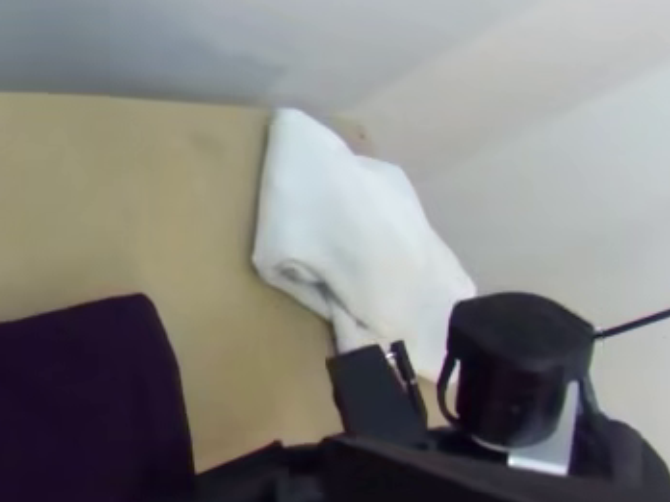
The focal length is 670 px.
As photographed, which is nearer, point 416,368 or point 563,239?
point 416,368

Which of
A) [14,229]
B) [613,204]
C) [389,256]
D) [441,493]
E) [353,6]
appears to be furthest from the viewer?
[613,204]

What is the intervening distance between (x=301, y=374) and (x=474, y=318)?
0.866ft

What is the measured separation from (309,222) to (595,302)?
1.54 metres

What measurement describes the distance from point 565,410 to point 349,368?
115 mm

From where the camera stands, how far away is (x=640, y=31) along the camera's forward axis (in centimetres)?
131.3

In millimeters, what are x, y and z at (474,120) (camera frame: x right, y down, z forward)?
(348, -309, 1567)

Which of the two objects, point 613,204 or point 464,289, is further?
point 613,204

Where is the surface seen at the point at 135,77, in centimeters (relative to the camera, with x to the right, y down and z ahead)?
(-22.1, -20.2, 72.2)

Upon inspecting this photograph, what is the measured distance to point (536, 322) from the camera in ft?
1.08

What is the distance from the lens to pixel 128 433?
1.176 ft

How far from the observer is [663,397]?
1742mm

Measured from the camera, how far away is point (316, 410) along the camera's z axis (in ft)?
1.84

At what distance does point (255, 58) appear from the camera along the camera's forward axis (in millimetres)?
814

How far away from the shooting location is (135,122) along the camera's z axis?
502 mm

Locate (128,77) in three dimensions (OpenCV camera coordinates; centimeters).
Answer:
(-22.8, -20.1, 71.6)

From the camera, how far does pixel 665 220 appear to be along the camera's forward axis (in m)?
1.75

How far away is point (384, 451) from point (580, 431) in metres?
0.26

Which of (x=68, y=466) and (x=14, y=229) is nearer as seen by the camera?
(x=68, y=466)

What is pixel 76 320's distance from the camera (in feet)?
1.20

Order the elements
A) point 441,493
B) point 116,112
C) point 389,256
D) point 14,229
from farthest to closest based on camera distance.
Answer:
point 389,256 > point 116,112 > point 14,229 > point 441,493

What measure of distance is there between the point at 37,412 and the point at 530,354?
0.25m

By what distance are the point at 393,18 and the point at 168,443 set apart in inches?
26.15
